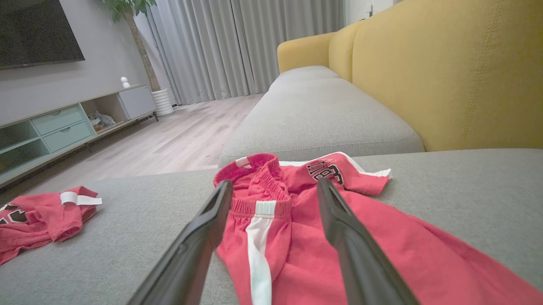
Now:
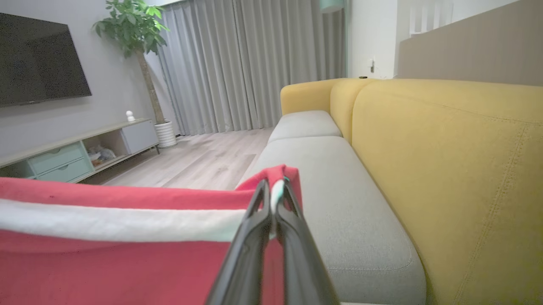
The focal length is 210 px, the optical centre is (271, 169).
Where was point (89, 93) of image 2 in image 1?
[81, 57]
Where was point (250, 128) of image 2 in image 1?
[247, 94]
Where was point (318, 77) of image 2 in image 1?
[315, 34]
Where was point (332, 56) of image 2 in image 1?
[329, 12]
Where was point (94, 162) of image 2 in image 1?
[95, 126]
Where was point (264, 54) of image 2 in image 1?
[258, 12]
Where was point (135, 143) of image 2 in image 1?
[133, 109]
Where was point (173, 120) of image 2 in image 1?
[168, 88]
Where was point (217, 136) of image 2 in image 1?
[214, 102]
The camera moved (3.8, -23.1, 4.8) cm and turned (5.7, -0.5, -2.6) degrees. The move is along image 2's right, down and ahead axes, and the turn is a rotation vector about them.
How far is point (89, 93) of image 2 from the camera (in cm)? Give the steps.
Match in image 1: (81, 57)
Lens distortion: too large to triangulate
Depth ~ 223.3 cm
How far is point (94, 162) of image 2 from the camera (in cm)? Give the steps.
Match in image 1: (95, 126)
Lens distortion: small
Without the rotation = (95, 126) rotated by (-5.7, 0.5, 2.6) degrees = (103, 140)
Parallax in y = 140 - 162 = -22 px
Pixels from centre = 140 - 169 = -29 px
Depth = (focal length * move down - pixels from centre * move ahead) / parallax = (210 * (-23.1) - (-29) * 4.8) / (-22) = (-4851 - (-139.2)) / (-22) = -4711.8 / (-22) = 214.2 cm
